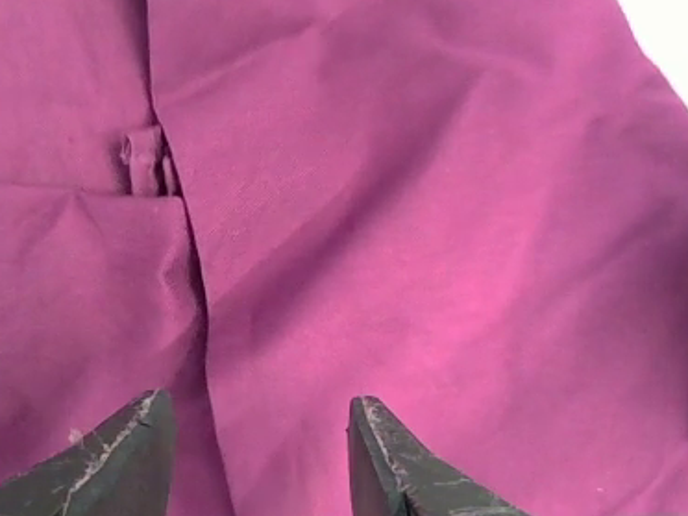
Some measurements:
Operator: Please tell me the depth of the point at column 52, row 39 as seen from the camera. Give it in centimetres. Reply in plain English.
Robot: 18.7 cm.
Operator: Please compare the point at column 614, row 437 and the point at column 84, row 128 and say which is nearer to the camera. Reply in plain English.
Robot: The point at column 84, row 128 is closer.
Operator: Need depth of the point at column 457, row 47 from the camera. Give it in centimetres. Reply in plain English.
Robot: The depth is 22.6 cm.
Operator: From the point at column 457, row 47, how far is the point at column 614, row 437? Give it in centimetres. Reply in plain English.
Robot: I'd say 13.5 cm.
Operator: the depth at the point at column 106, row 167? Give it in centimetres. Reply in plain English.
Robot: About 19.8 cm.
Operator: Find the distance between the point at column 566, row 309 and the camera. Give it in centimetres. Reply in plain English.
Robot: Roughly 22.5 cm.
Operator: How far is the point at column 106, row 167 from the point at column 565, row 307? Give it in centimetres. Reply in plain English.
Robot: Around 14.0 cm.
